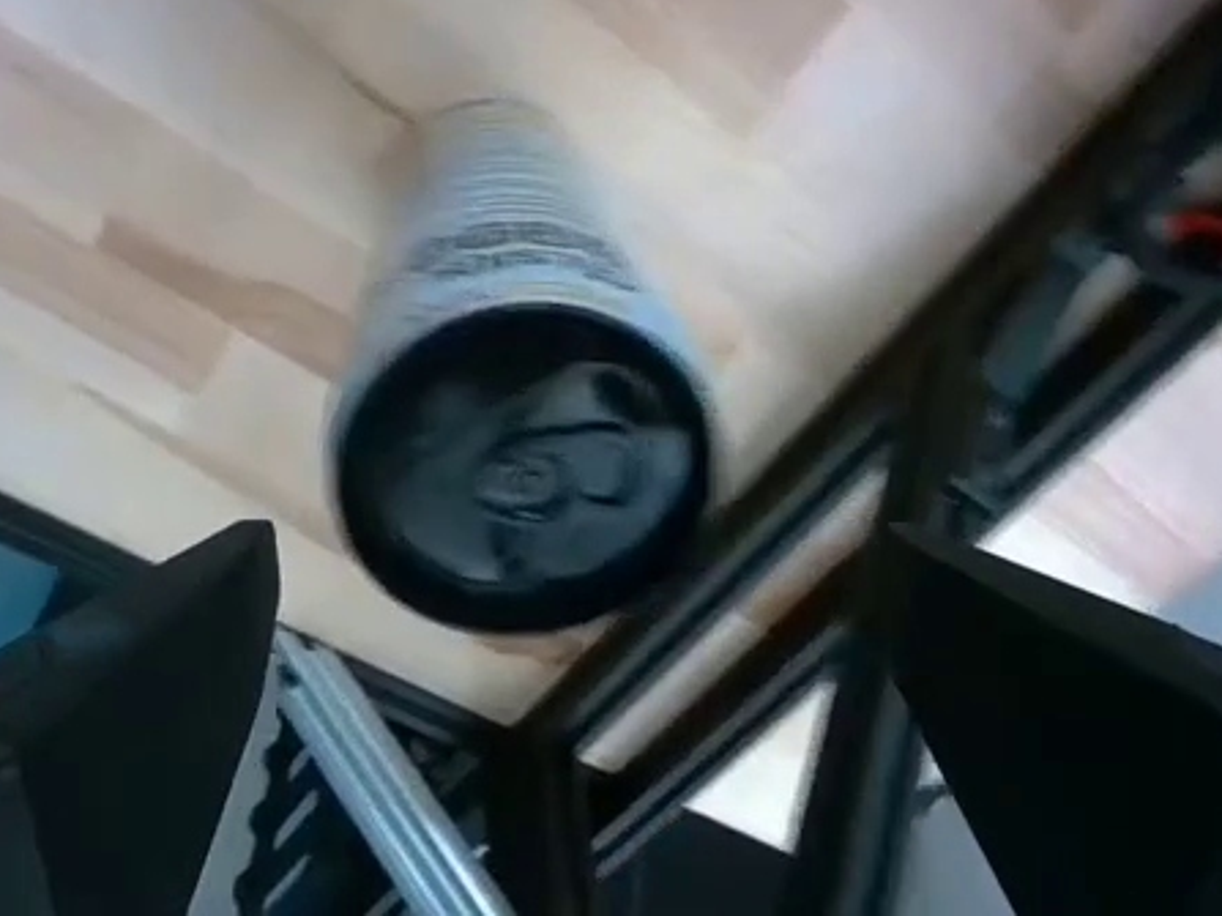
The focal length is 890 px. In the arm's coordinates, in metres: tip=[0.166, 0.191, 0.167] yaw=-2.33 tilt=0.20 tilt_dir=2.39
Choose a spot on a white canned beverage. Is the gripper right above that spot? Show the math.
White canned beverage: pixel (520, 433)
Going straight down, the gripper lands at: (582, 437)
Error right in the image: about -0.009 m
Error up in the image: about 0.001 m
Image right, in the arm's axes = (cos(yaw), sin(yaw)) = (cos(-2.33), sin(-2.33)) = (-0.688, -0.725)
Image up, in the arm's axes = (-sin(yaw), cos(yaw)) = (0.725, -0.688)
Move = error right * image right + error up * image up = -0.009 * (-0.688, -0.725) + 0.001 * (0.725, -0.688) = (0.007, 0.006) m
Goal = tip + move = (0.166, 0.191) + (0.007, 0.006) = (0.173, 0.197) m
Distance to move = sqrt(0.007^2 + 0.006^2) = 0.009 m
Lined up (within 0.02 m)? 0.009 < 0.02, so yes
